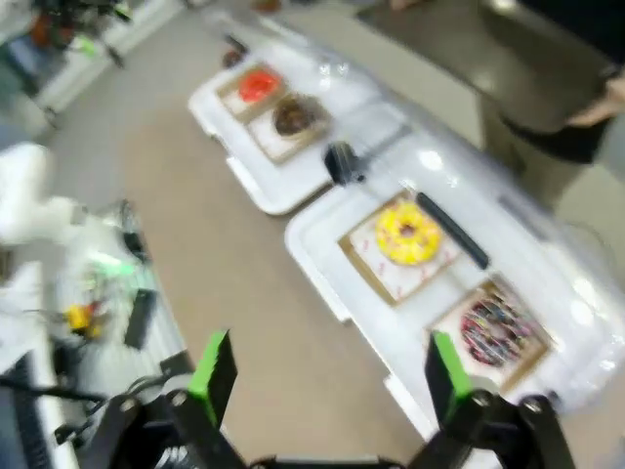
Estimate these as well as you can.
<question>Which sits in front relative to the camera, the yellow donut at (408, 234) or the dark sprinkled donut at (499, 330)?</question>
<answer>dark sprinkled donut</answer>
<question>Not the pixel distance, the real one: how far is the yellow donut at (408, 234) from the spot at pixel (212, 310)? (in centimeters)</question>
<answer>33.7</answer>
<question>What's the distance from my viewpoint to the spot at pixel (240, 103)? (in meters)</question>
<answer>0.745</answer>
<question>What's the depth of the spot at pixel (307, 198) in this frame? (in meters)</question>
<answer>0.594</answer>
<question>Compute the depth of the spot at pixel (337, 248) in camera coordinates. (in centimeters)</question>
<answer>53.3</answer>
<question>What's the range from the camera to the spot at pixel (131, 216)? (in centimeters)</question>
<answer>89.5</answer>
